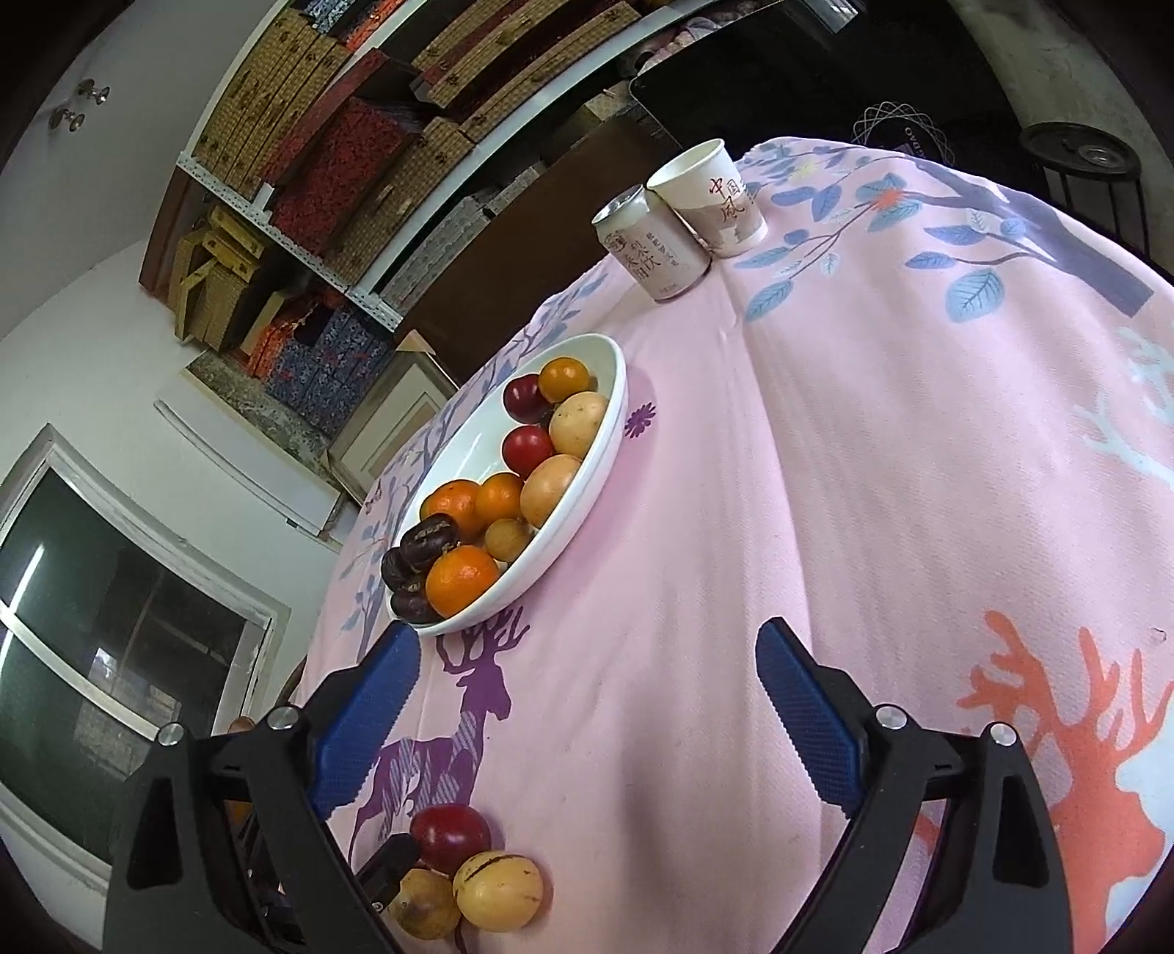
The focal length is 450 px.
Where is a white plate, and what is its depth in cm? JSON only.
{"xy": [470, 455], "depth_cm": 42.1}
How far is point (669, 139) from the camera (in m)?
0.804
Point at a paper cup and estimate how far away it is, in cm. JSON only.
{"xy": [703, 183], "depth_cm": 25.9}
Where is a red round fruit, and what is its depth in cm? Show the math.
Pixel: (527, 445)
Edge pixels: (506, 465), (546, 431)
Size in the image = sqrt((546 - 506)^2 + (465 - 431)^2) = 52 px
True size ≈ 3.1 cm
Depth = focal length * true size / size in the image = 450 * 3.1 / 52 = 26.8 cm
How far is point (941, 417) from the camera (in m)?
0.126
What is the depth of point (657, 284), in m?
0.338
